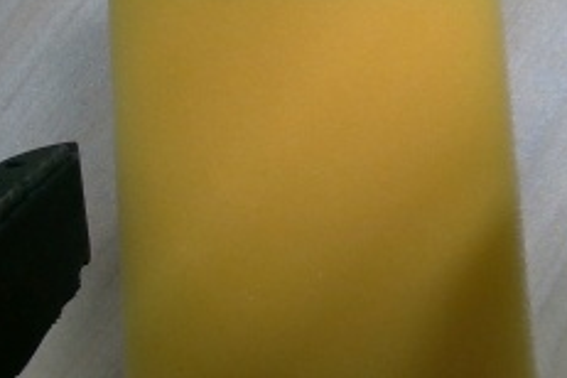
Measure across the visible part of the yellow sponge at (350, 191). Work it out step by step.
True size ≈ 6.8 cm
Edge pixels: (121, 201), (513, 185)
Size in the image = √((513 − 121)² + (201 − 185)²) = 392 px
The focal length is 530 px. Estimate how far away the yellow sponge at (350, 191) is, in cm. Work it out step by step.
Depth = focal length × true size / size in the image = 530 × 6.8 / 392 = 9.2 cm
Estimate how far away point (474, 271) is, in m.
0.092
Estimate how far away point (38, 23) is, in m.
0.119
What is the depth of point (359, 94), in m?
0.092
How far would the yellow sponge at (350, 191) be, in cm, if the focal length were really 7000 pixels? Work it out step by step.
Depth = focal length × true size / size in the image = 7000 × 6.8 / 392 = 121.4 cm
